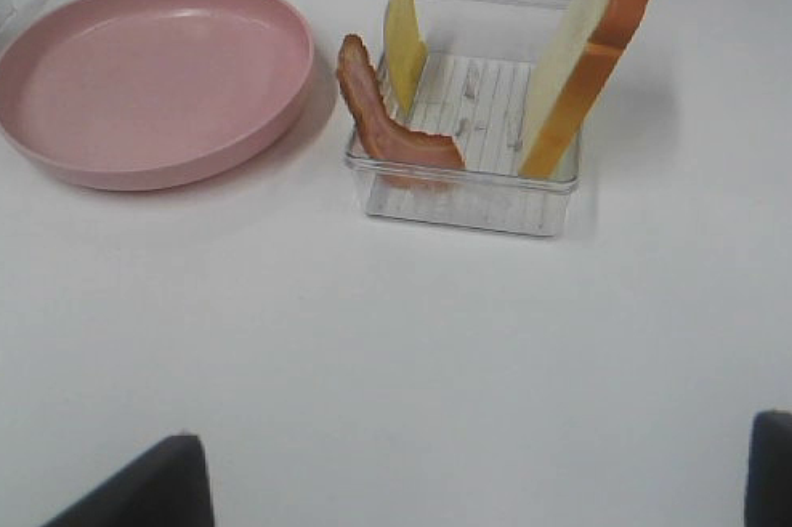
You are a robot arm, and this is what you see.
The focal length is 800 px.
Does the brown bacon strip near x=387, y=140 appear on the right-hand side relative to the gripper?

No.

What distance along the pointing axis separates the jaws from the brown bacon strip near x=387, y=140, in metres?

About 0.361 m.

